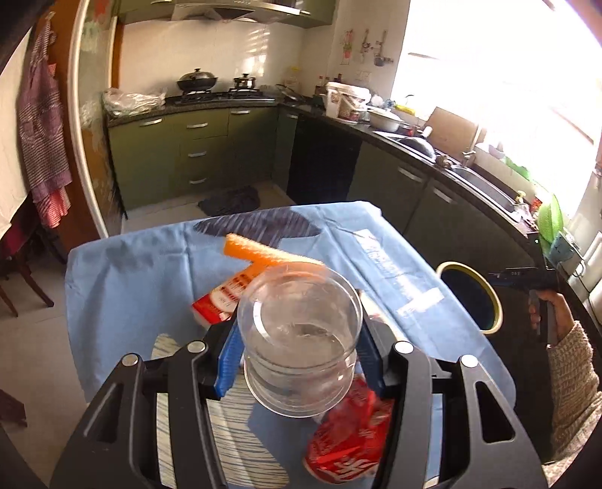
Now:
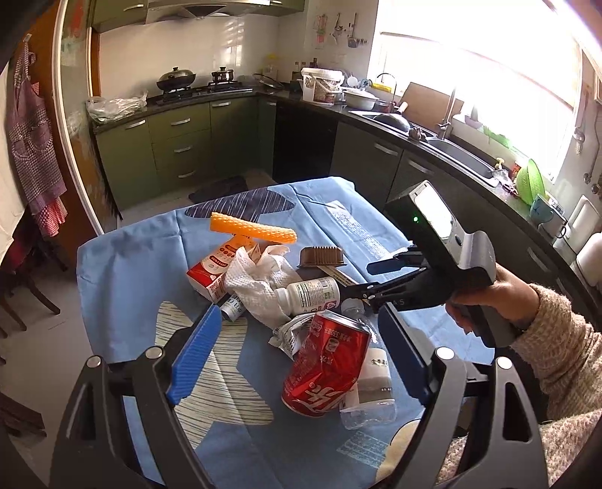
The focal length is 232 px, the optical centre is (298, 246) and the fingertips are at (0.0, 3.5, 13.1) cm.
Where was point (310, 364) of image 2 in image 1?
[345, 432]
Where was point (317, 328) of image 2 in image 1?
[361, 396]
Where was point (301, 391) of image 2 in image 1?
[329, 459]
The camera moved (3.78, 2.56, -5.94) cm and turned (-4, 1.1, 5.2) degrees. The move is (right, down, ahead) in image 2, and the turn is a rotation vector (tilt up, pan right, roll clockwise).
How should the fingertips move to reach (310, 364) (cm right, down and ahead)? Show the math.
In image 1: (345, 432)
Lens distortion: too large to triangulate
Estimated depth: about 19.8 cm
Right of the camera: about 1.1 cm
Down from the camera: about 11.1 cm
From the fingertips = (right, down, depth) - fingertips = (1.1, 11.1, 19.8) - (0.0, 3.5, 13.1) = (1.1, 7.6, 6.7) cm
Would the fingertips close on that exact spot? no
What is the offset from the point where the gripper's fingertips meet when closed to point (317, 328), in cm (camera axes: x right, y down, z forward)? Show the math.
In image 1: (361, 396)
Lens distortion: too large to triangulate
Estimated depth: about 20.7 cm
Right of the camera: about 1.8 cm
Down from the camera: about 7.7 cm
From the fingertips = (right, down, depth) - fingertips = (1.8, 7.7, 20.7) - (0.0, 3.5, 13.1) = (1.8, 4.2, 7.6) cm
Would the fingertips close on that exact spot? no
